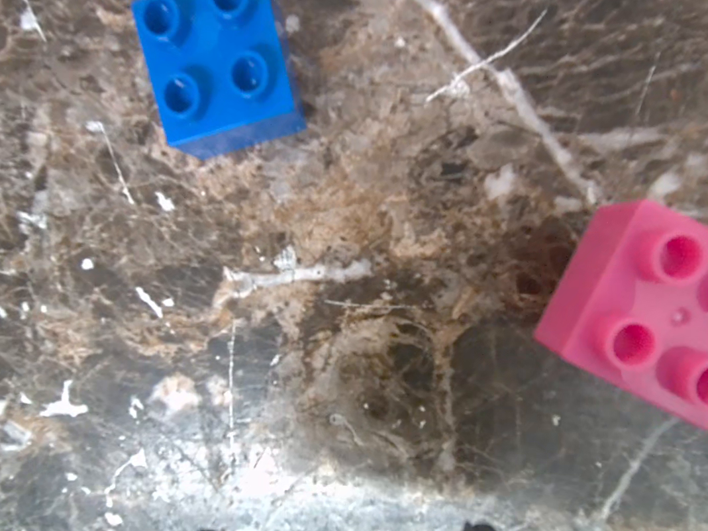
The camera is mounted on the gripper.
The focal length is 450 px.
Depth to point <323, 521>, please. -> 5.1 inches
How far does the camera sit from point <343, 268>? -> 5.0 inches
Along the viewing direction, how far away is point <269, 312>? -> 5.0 inches
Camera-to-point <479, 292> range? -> 4.9 inches
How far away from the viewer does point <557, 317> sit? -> 3.8 inches
